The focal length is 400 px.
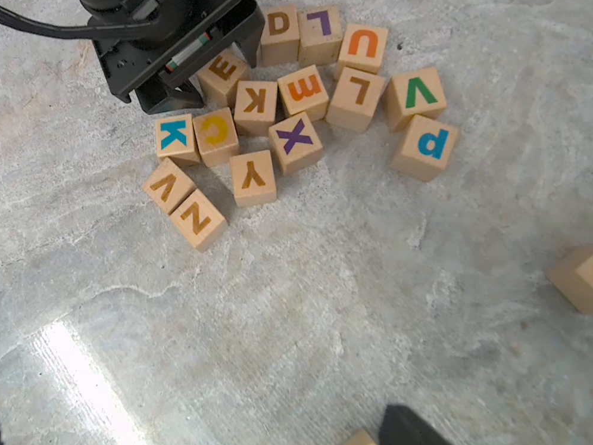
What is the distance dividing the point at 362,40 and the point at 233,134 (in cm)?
11.4

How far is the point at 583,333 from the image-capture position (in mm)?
311

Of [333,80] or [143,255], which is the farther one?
[333,80]

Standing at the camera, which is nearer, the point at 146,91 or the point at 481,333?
the point at 146,91

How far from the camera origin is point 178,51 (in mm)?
220

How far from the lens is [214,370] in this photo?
28.9 centimetres

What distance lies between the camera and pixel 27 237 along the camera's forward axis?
296mm

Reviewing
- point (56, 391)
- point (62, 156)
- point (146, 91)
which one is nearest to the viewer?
point (146, 91)

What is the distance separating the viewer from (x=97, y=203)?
305 millimetres

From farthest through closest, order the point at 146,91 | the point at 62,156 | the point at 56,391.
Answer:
1. the point at 62,156
2. the point at 56,391
3. the point at 146,91

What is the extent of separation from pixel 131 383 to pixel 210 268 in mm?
98

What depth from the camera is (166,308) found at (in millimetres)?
294

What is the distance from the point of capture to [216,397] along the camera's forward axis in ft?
0.939

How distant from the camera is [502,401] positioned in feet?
0.983

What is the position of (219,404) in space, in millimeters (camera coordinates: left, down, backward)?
(57, 120, -286)

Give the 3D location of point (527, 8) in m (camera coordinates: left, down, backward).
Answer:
(-0.169, -0.154, -0.352)

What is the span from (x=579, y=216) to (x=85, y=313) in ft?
1.170

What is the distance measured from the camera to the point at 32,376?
0.278 meters

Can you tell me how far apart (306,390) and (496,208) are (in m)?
0.178

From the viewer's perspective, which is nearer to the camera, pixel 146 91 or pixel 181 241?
pixel 146 91

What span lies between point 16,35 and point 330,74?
0.981 ft

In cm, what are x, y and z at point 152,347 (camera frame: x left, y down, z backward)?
(11.0, 8.8, -28.8)

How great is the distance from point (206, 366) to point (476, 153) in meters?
0.243
